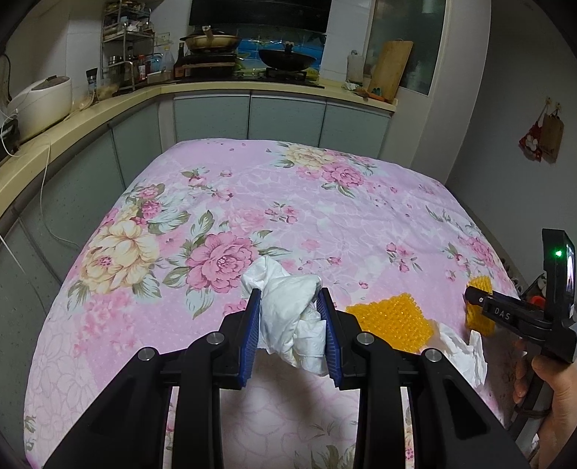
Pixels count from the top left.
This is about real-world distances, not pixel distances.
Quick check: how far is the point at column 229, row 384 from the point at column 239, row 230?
8.2 inches

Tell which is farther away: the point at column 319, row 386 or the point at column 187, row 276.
the point at column 187, row 276

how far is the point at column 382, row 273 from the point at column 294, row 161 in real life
10.1 inches

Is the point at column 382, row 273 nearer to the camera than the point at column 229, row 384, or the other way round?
the point at column 229, row 384

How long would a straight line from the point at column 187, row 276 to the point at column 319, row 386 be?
6.1 inches

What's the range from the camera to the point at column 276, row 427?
4.6 inches

